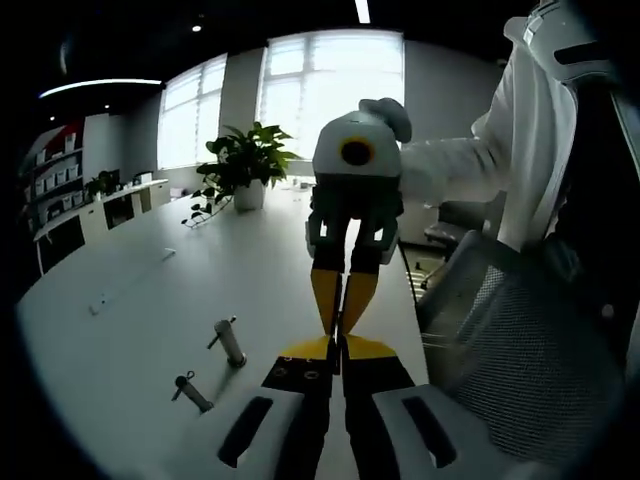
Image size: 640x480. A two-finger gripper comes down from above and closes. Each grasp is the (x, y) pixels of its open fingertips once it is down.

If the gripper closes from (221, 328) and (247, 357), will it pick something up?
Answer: Yes

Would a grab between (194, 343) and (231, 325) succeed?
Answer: No

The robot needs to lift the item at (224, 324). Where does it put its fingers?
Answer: [[208, 373], [238, 326]]

